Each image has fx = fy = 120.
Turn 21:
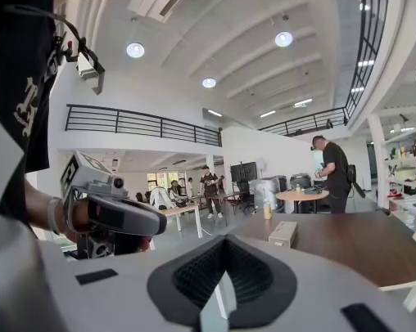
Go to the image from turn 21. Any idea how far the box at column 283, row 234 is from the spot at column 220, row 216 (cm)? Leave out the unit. 324
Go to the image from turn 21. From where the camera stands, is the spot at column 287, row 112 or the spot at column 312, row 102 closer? spot at column 312, row 102
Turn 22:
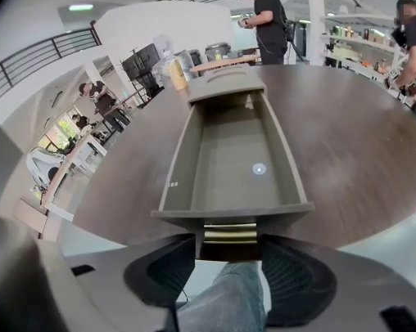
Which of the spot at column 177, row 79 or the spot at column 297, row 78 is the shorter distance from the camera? spot at column 297, row 78
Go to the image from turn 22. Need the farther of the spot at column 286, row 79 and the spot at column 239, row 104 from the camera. spot at column 286, row 79
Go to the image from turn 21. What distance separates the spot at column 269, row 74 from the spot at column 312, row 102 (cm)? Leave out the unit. 360
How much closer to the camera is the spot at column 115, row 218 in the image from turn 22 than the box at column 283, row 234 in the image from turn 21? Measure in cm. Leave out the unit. 36
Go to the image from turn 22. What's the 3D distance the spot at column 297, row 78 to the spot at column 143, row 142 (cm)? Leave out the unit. 54
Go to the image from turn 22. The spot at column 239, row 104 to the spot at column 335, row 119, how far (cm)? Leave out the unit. 18
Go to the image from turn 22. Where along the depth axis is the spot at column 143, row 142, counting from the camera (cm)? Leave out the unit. 32
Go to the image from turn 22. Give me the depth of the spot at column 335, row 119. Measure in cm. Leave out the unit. 15
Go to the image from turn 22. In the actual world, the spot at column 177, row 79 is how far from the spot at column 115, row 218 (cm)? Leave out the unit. 58
